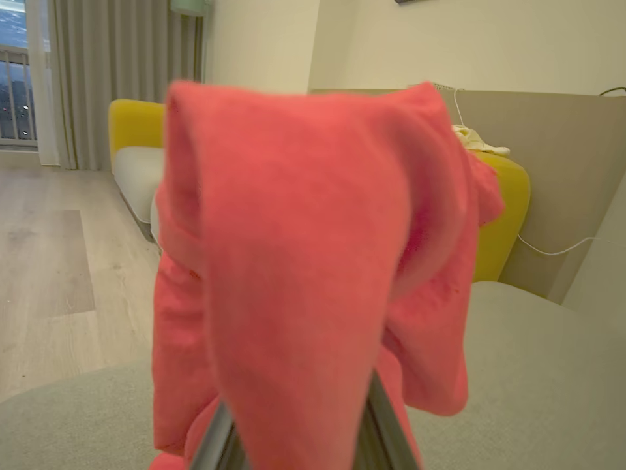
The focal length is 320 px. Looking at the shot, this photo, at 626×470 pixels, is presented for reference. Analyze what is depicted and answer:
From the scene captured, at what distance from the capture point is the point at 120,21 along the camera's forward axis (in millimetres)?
2929

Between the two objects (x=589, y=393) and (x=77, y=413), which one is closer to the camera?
(x=77, y=413)

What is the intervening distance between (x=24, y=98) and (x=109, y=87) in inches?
29.39

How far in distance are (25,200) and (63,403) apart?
230.2cm

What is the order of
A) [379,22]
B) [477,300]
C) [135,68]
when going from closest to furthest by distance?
[477,300] < [379,22] < [135,68]

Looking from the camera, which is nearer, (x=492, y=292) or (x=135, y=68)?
(x=492, y=292)

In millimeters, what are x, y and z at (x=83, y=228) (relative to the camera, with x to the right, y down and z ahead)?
(-1226, -32, 1689)

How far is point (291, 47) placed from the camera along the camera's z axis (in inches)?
85.26

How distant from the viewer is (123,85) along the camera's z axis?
3.096m

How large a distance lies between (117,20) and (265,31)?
1.619m

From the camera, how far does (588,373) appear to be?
1.641 ft

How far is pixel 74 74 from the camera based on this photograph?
2835 mm

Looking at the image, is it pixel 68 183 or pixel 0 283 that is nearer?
pixel 0 283

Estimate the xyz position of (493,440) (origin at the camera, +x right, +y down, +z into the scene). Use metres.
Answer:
(0.197, 0.225, 0.355)

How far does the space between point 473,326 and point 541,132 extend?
29.06 inches

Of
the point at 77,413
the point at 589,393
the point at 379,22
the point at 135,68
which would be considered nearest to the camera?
the point at 77,413

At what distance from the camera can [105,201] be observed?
2.194 m

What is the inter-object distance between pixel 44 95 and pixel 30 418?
3.631m

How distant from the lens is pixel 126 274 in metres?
1.302

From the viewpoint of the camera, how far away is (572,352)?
552 mm

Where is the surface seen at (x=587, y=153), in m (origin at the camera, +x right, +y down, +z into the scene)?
(0.760, -0.227, 0.904)

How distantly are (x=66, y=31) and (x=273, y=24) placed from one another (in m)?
1.934

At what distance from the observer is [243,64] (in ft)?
8.990
